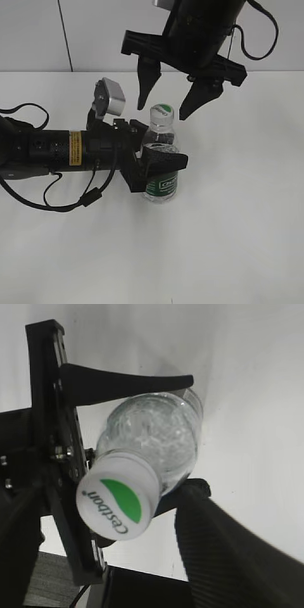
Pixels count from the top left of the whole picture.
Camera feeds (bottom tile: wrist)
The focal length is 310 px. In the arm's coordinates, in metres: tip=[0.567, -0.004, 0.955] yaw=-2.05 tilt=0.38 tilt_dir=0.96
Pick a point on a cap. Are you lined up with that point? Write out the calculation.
Cap: at (117, 502)
Going straight down, the gripper lands at: (109, 509)
Gap right in the picture ≈ 0.004 m
Gap up in the picture ≈ 0.005 m
Picture right, in the arm's axes = (cos(yaw), sin(yaw)) = (cos(-2.05), sin(-2.05)) = (-0.461, -0.887)
Picture up, in the arm's axes = (-sin(yaw), cos(yaw)) = (0.887, -0.461)
Move = gap right × picture right + gap up × picture up = 0.004 × (-0.461, -0.887) + 0.005 × (0.887, -0.461) = (0.003, -0.006) m
Target = tip + move = (0.567, -0.004) + (0.003, -0.006) = (0.570, -0.010) m
Distance to move = √(0.003² + (-0.006)²) = 0.007 m
Lined up (within 0.02 m)? 0.007 < 0.02, so yes
